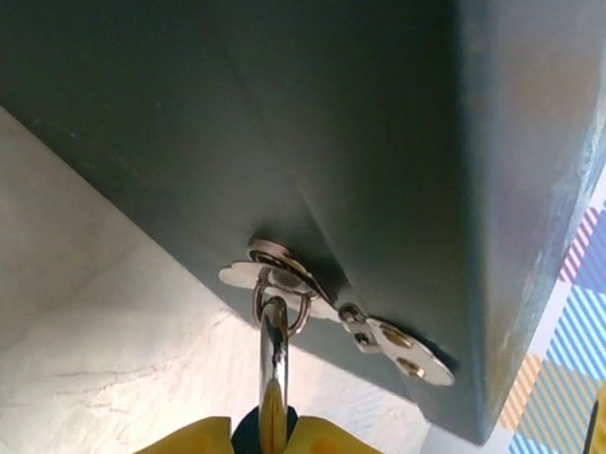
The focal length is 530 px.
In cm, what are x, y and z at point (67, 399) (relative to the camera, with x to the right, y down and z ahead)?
(-5.1, 3.7, 10.7)

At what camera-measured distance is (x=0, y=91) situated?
7.2cm

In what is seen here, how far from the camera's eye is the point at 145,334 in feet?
0.405

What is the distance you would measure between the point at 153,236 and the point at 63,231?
0.066 ft

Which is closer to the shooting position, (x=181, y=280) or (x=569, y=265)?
(x=181, y=280)

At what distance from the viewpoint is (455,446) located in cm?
60.5

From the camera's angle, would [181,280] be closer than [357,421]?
Yes

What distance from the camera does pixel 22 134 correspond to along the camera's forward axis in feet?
0.272

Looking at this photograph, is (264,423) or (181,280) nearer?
(264,423)

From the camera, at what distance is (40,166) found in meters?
0.087

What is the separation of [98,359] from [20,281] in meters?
0.030

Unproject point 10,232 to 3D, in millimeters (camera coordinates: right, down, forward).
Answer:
(-50, 1, 85)

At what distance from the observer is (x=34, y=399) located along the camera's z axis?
0.326ft

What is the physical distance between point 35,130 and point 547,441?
62.9 cm

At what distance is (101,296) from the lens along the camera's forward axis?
108mm

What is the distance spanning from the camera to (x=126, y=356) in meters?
0.120
